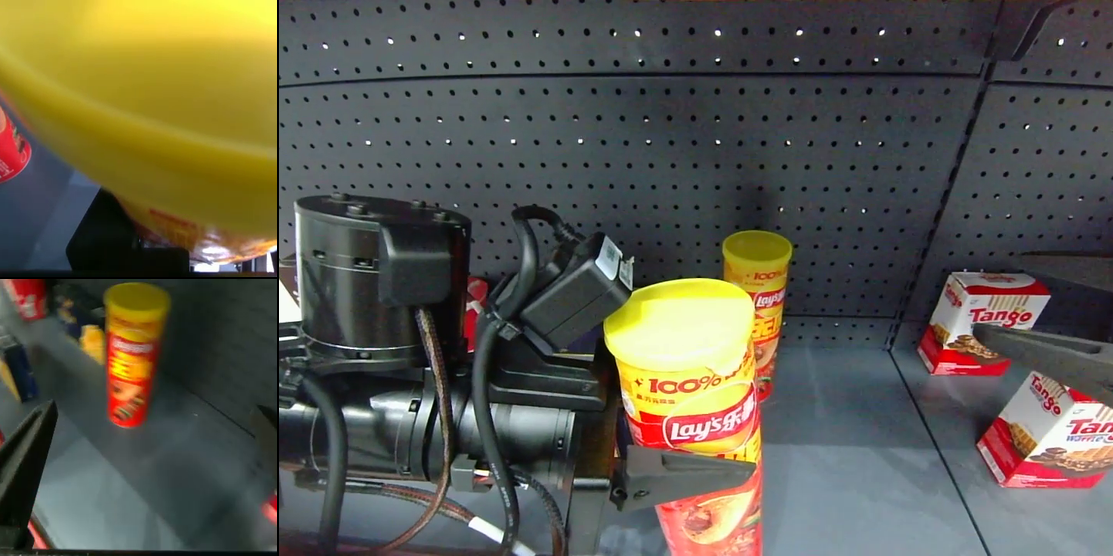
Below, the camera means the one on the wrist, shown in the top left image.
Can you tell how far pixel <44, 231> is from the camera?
around 26.8 cm
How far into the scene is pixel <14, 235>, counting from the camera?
around 26.6 cm
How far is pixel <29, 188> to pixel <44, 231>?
around 5.2 cm
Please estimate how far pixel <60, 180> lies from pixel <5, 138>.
around 7.0 cm
